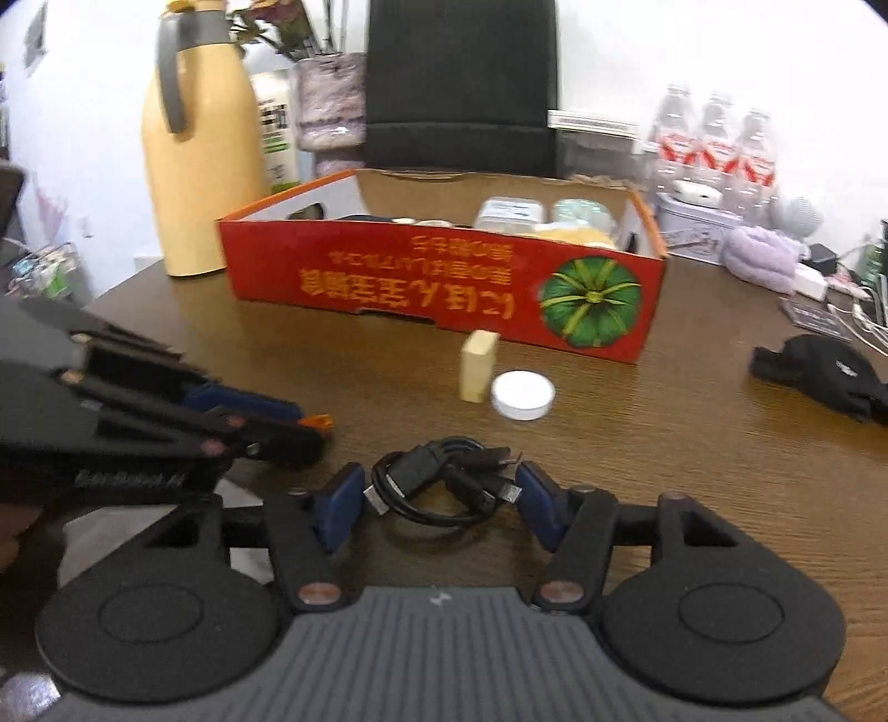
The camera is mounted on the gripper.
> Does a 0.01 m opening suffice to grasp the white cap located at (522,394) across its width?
nope
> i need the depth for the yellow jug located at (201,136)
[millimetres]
approx. 297 mm
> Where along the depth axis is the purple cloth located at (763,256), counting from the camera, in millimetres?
approx. 339 mm
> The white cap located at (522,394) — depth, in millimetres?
approx. 201 mm
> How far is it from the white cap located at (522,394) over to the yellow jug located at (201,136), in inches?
approx. 14.6 in
